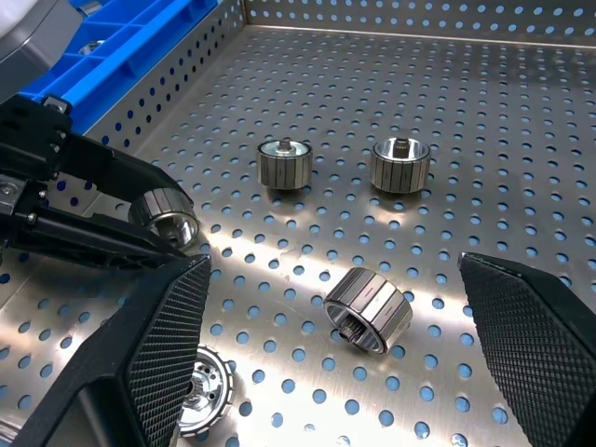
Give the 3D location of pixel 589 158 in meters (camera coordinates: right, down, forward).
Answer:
(0.218, -0.049, 0.267)

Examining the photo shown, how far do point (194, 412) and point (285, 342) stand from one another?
57 millimetres

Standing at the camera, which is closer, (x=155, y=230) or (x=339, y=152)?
(x=155, y=230)

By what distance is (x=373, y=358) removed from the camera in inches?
7.41

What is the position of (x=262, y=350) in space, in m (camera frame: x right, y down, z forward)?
(-0.016, 0.067, 0.196)

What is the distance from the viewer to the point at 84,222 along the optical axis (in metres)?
0.18

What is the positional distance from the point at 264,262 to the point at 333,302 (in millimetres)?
70

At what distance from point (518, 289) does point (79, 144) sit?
0.22 metres

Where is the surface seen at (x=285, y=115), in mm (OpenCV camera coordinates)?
(-7, -97, 328)

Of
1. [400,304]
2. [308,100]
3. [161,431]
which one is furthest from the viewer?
[308,100]

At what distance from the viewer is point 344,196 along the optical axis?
0.26m

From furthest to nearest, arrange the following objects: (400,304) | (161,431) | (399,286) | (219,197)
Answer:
1. (219,197)
2. (399,286)
3. (400,304)
4. (161,431)

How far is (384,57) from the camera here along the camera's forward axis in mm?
380

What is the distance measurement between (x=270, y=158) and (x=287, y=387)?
0.14 m

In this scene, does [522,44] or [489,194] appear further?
[522,44]

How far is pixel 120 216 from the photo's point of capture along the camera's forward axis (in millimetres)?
264

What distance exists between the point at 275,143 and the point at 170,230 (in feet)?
0.31

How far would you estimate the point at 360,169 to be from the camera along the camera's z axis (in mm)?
278

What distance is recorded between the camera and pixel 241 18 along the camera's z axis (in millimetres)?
435

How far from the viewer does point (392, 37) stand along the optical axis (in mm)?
404

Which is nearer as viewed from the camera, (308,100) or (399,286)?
(399,286)

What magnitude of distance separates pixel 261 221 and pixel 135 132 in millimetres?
143

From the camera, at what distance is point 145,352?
0.207 feet
